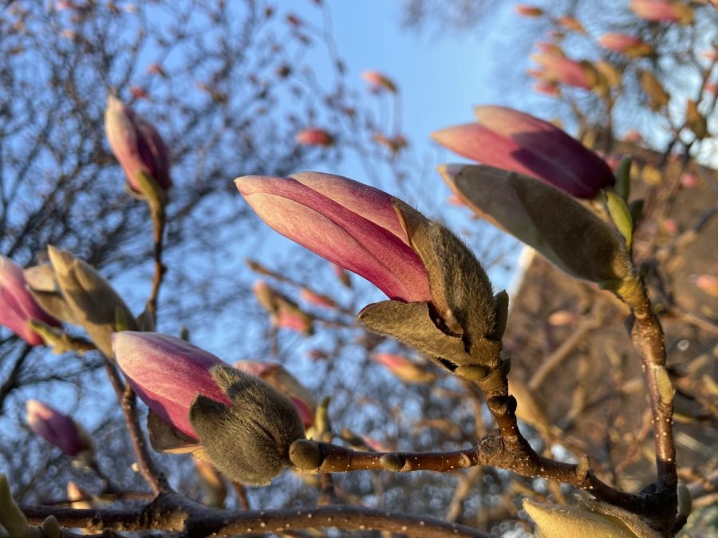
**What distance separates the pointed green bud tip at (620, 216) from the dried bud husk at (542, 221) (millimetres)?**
38 mm

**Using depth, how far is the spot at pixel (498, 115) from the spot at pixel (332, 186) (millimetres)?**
95 mm

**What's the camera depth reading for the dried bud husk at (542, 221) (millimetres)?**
233 mm

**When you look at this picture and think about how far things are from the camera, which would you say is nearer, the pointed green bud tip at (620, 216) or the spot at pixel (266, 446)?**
the spot at pixel (266, 446)

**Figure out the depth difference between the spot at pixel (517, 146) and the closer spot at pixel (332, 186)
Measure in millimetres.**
76 mm

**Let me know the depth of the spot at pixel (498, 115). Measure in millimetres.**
288 mm

